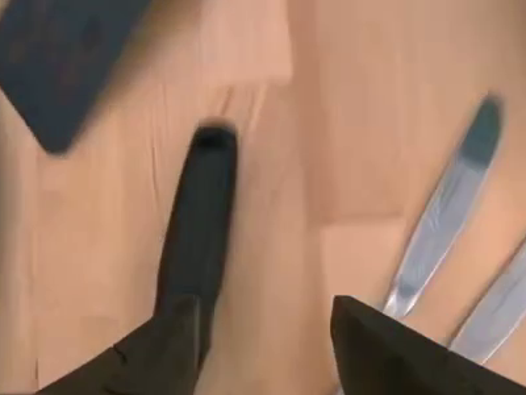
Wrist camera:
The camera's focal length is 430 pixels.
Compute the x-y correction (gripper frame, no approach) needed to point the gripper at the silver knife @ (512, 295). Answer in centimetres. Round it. Right: 12 centimetres; down: 4 centimetres
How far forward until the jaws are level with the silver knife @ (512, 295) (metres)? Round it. About 0.08 metres
